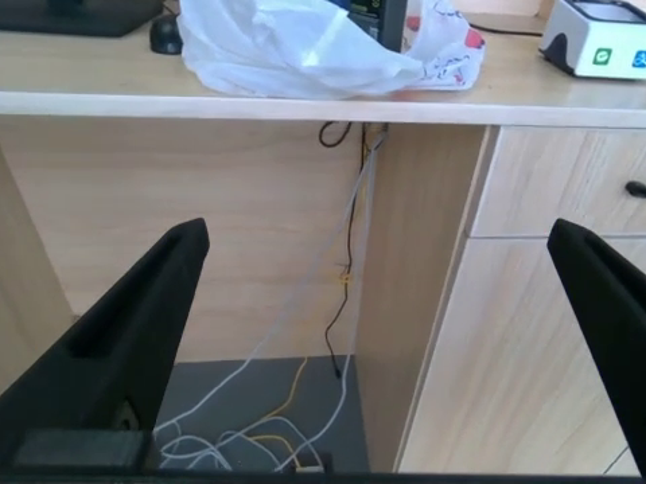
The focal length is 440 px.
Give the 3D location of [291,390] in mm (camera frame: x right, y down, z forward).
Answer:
(-83, 383, 1124)

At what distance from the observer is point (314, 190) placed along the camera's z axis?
35.28 inches

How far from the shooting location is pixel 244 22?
1.131 ft

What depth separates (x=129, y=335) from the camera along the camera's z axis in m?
0.09

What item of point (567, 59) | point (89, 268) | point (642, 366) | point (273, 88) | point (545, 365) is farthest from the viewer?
point (89, 268)

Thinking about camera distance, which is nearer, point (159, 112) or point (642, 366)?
point (642, 366)

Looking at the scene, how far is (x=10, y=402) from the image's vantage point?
7.1cm

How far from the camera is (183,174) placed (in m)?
0.86

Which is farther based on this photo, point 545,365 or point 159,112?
point 545,365

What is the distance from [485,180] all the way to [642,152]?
162mm

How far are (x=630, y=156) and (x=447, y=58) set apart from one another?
220 mm

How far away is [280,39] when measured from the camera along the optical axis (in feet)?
0.95

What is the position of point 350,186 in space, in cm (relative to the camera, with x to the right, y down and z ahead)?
(5.4, -11.1, 89.2)

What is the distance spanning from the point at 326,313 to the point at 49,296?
24.33 inches

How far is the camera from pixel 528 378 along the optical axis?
650mm

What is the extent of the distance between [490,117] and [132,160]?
0.68 metres

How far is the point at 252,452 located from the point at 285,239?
1.671 ft

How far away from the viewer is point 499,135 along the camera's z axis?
0.41 m

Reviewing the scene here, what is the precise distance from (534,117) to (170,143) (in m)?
0.65

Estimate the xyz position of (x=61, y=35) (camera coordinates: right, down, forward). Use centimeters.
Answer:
(-29.6, -23.4, 51.4)

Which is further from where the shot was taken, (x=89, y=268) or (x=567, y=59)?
(x=89, y=268)

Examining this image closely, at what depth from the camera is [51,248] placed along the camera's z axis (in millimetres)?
961

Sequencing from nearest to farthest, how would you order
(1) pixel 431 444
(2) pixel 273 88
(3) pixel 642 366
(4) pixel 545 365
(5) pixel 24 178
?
1. (3) pixel 642 366
2. (2) pixel 273 88
3. (4) pixel 545 365
4. (1) pixel 431 444
5. (5) pixel 24 178
